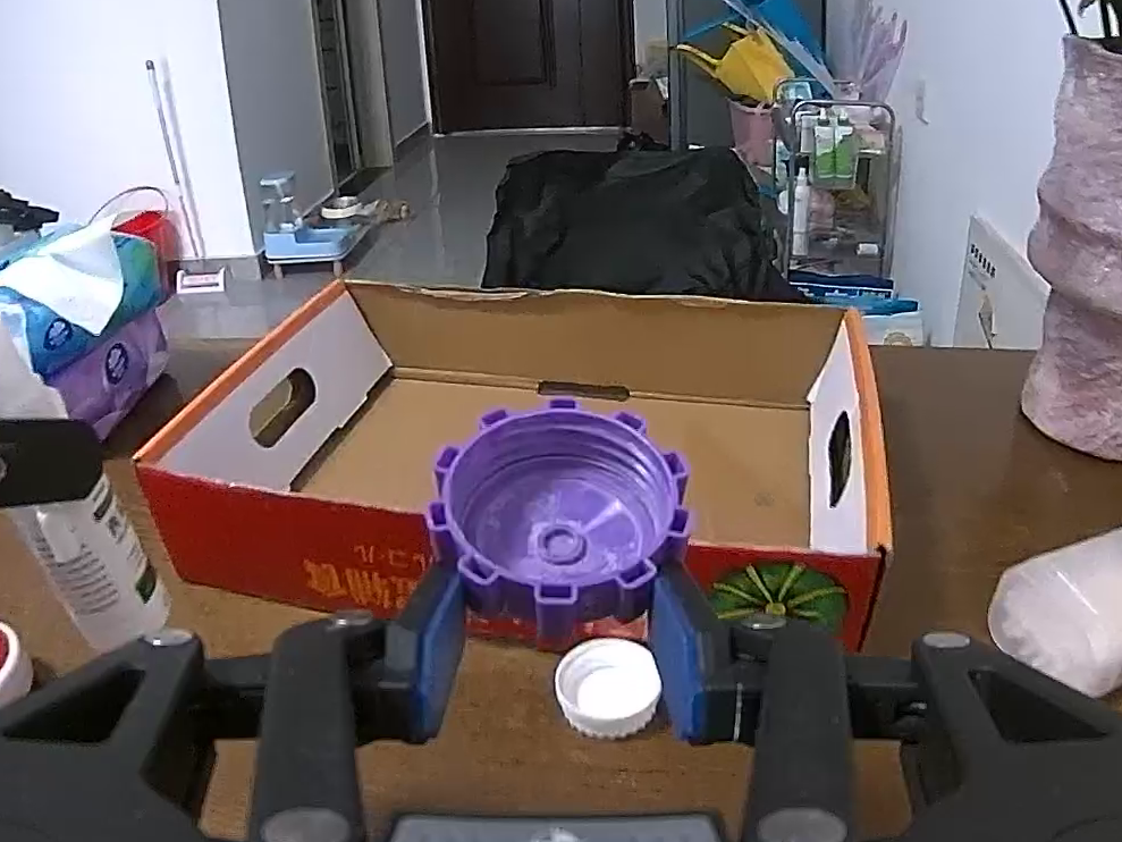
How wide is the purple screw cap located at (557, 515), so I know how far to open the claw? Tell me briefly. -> 0.047 metres
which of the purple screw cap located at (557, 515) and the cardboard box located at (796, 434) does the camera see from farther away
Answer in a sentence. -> The cardboard box is the more distant one.
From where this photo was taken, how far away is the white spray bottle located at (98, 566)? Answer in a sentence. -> I'd estimate 0.189 metres.
